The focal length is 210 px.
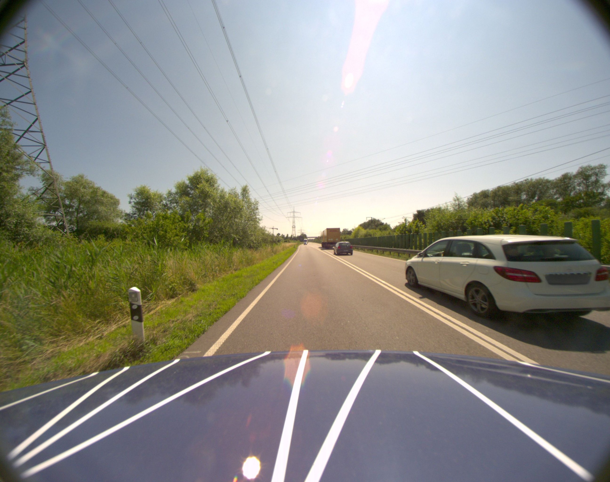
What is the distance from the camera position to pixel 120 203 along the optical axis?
3648 cm

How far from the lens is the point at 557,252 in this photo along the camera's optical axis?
2.94m

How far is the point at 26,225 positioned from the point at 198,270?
16.0m

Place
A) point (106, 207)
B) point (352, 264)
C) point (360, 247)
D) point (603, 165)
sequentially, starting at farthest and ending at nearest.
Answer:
point (603, 165), point (106, 207), point (360, 247), point (352, 264)

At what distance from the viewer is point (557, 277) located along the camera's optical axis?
2771mm

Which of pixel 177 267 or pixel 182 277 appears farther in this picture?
pixel 177 267

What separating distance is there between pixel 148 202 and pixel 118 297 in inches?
502

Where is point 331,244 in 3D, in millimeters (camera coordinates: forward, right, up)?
(39287, 4623, -138)

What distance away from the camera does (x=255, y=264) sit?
51.0 ft

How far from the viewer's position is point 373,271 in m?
11.1

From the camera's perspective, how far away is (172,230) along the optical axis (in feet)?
39.2

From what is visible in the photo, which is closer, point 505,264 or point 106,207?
point 505,264

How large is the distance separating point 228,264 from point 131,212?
28.5 ft

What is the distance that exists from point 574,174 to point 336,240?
4843cm

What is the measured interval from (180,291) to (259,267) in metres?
7.16

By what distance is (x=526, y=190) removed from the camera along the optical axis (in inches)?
1908

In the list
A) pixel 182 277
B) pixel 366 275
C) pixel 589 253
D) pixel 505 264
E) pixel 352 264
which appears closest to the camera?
pixel 589 253

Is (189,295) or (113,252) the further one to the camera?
(113,252)

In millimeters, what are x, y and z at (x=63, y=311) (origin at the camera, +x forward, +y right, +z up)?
(3625, -4113, -1142)

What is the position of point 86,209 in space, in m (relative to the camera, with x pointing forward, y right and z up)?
(32.61, -33.51, 5.23)

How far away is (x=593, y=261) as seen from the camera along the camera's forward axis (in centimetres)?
256

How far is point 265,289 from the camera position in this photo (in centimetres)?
765

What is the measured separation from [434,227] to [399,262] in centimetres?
517
